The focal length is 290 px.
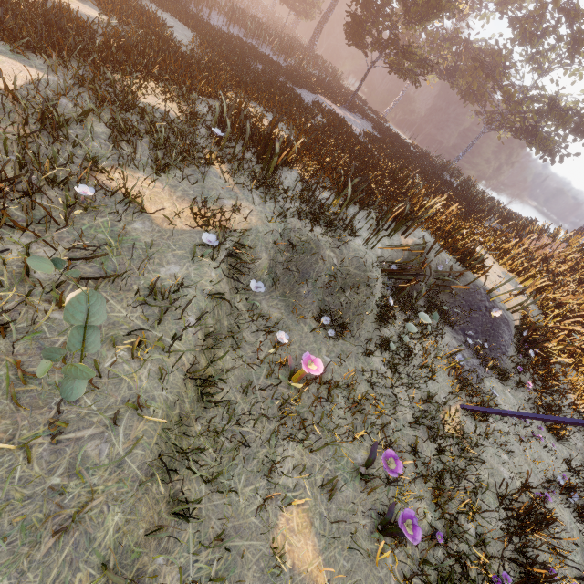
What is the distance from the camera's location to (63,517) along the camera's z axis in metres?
2.02

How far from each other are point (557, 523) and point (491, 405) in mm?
2344

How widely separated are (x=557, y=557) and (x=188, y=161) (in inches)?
401

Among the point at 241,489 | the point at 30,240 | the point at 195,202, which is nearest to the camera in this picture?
the point at 30,240

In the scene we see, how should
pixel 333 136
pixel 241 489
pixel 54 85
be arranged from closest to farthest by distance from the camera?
pixel 241 489 < pixel 54 85 < pixel 333 136

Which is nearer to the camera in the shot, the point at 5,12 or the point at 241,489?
the point at 241,489

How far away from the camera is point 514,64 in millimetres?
30578

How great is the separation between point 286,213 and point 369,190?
16.6ft

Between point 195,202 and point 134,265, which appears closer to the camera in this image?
point 134,265

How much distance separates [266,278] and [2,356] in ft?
14.0

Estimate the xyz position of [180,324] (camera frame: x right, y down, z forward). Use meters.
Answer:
(-1.32, 0.38, 3.45)

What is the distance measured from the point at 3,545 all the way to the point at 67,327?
1658 millimetres

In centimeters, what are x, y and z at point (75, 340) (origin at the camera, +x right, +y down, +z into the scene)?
(-145, 33, 195)

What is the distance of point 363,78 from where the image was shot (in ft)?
71.1

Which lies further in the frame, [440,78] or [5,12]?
[440,78]

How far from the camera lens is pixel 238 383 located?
14.9 ft

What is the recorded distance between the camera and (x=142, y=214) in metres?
4.35

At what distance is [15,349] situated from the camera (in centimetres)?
254

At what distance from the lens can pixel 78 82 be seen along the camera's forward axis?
587cm

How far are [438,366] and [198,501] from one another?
6188mm

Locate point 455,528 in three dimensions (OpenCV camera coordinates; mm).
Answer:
(2651, 3833, 4727)

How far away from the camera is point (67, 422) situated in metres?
2.38

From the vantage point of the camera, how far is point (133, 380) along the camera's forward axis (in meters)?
2.81
